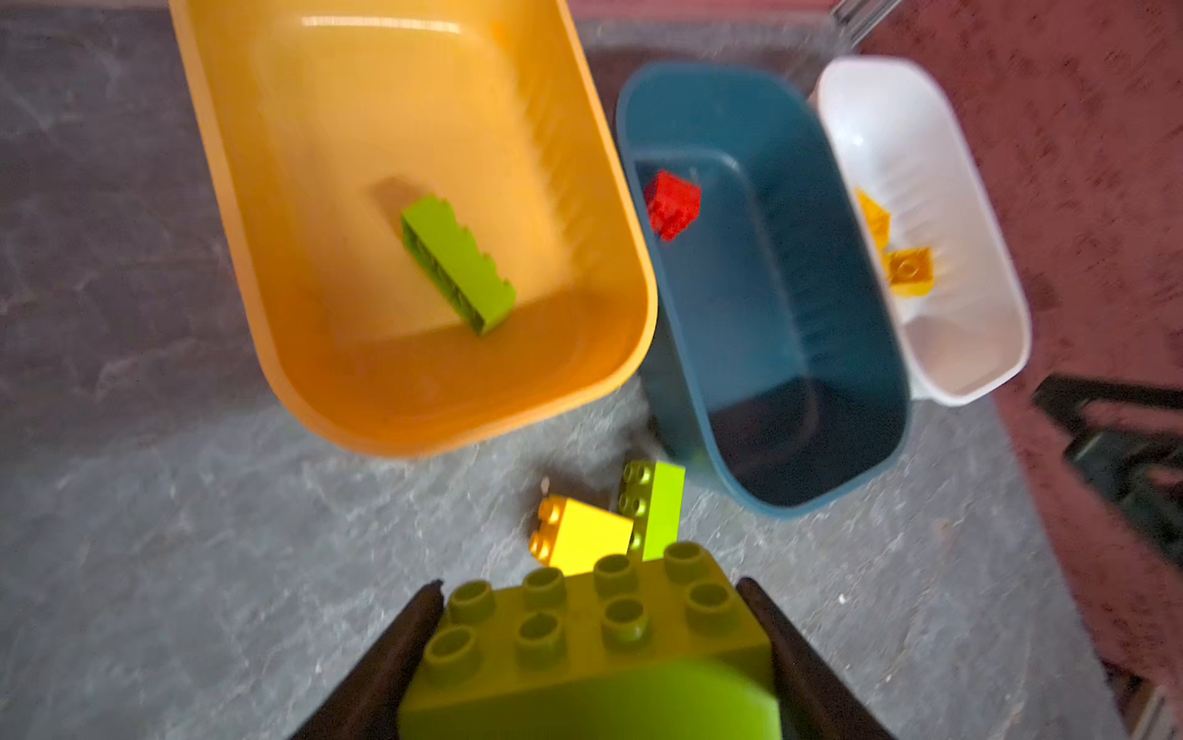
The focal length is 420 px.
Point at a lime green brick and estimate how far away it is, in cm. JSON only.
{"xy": [630, 649], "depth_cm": 6.7}
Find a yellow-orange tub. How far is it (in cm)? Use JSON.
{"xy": [363, 103], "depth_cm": 23.0}
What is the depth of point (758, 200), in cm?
32.3
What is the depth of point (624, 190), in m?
0.207
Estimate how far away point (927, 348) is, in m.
0.376
